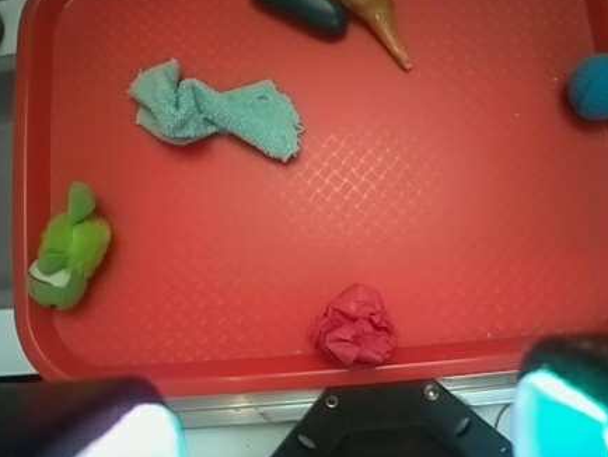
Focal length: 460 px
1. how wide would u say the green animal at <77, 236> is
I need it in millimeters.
Around 35 millimeters
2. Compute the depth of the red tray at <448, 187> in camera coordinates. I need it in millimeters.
Around 293 millimeters
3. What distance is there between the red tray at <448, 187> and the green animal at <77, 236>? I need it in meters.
Around 0.222 meters
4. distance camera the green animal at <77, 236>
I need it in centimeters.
Around 25.5 centimeters
